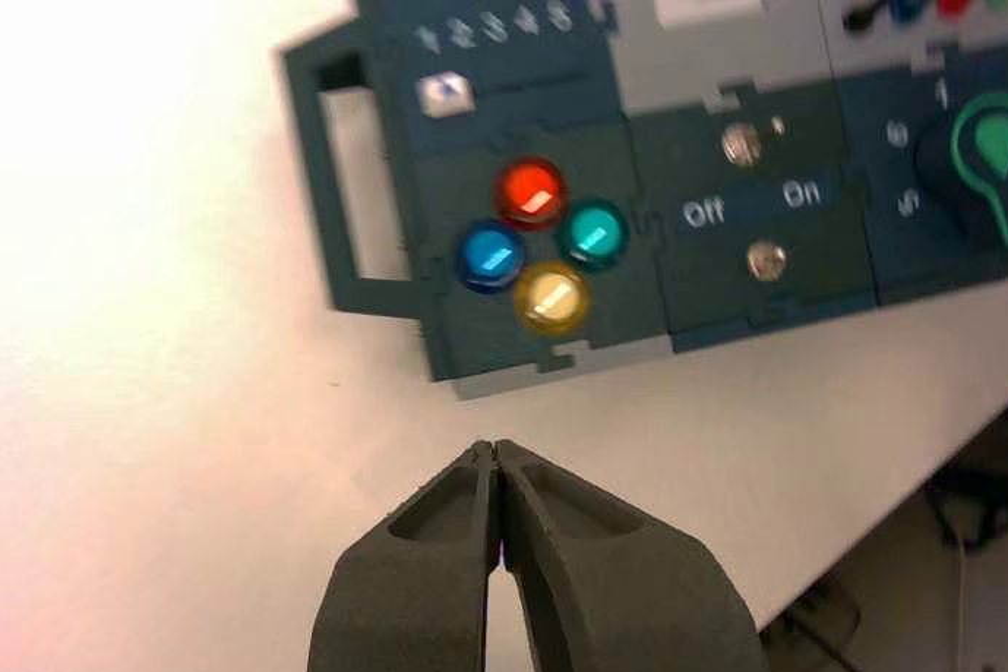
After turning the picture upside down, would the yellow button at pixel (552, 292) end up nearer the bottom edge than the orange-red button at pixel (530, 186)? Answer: no
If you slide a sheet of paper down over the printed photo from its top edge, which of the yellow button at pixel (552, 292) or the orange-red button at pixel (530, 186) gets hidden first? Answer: the orange-red button
